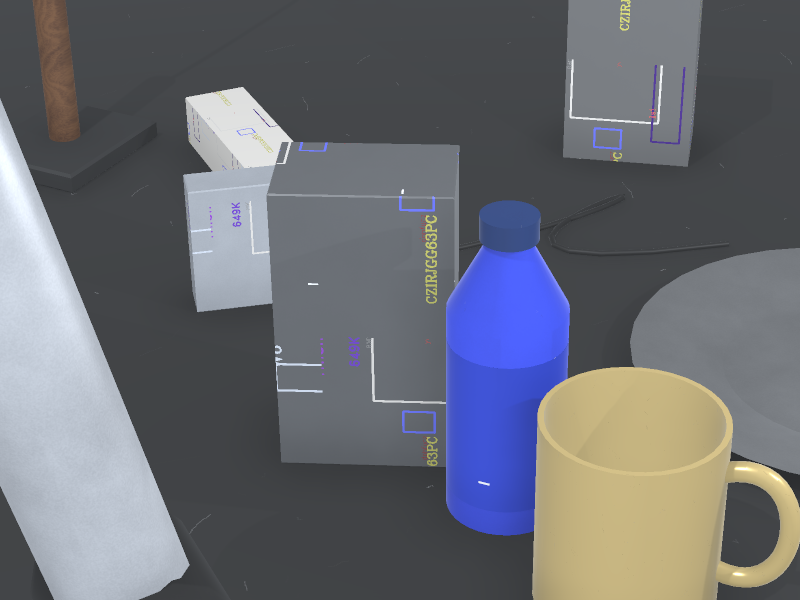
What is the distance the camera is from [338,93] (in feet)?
4.722

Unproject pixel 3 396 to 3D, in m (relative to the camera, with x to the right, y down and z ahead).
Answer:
(-0.124, 0.030, 0.567)

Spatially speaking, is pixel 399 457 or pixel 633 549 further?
pixel 399 457

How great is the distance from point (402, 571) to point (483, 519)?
0.175 feet

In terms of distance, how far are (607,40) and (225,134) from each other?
27.9cm

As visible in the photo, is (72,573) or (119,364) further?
(119,364)

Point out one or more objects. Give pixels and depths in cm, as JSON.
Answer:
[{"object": "bottle", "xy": [501, 371], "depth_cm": 89.3}, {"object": "box", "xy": [229, 237], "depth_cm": 112.3}]

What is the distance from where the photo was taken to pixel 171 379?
107.8 cm

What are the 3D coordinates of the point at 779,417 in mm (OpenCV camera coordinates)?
(216, 67, 1028)

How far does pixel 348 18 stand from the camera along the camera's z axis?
5.180 feet

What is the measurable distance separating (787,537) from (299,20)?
85.4 cm

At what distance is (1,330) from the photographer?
0.554 m

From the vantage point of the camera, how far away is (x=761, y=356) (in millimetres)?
1085

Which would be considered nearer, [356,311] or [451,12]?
[356,311]

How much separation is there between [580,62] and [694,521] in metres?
0.533

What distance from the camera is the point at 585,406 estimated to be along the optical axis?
89.3cm

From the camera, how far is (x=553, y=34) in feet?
5.055

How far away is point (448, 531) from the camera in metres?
0.947
